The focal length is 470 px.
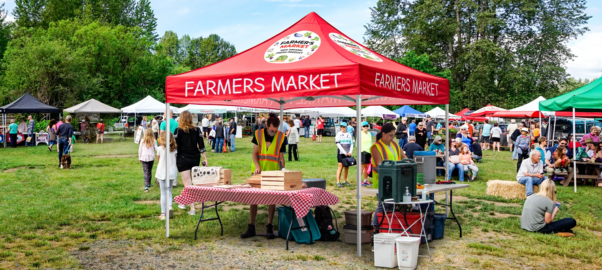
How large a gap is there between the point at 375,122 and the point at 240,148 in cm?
2735

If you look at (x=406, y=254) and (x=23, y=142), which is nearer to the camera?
(x=406, y=254)

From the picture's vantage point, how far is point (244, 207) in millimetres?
8531

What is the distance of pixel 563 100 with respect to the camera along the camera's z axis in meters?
10.3

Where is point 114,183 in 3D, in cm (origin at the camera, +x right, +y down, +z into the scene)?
(-450, 118, 1122)

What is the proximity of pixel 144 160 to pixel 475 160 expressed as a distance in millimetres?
12579

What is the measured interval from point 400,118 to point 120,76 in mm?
25390

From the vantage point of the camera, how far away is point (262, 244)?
6.04 metres

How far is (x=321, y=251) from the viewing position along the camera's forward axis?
18.8 feet

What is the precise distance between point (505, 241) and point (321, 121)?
2251 centimetres

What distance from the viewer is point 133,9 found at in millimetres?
53312

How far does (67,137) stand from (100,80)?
2457 cm

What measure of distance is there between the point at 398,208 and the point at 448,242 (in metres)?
1.02

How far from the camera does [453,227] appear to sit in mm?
7234

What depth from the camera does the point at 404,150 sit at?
11.1 m

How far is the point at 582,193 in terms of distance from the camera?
10562mm

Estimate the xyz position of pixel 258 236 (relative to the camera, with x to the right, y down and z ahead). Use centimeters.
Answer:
(-59, 141, 644)

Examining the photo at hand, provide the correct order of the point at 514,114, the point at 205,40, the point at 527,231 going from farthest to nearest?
the point at 205,40
the point at 514,114
the point at 527,231

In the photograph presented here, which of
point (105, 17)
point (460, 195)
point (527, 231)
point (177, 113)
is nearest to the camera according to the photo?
point (527, 231)

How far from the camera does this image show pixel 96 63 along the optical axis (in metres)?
39.5

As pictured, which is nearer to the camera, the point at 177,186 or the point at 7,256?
the point at 7,256

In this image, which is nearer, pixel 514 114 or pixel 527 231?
pixel 527 231

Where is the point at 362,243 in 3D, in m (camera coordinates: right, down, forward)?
(0.79, 1.40, 6.01)
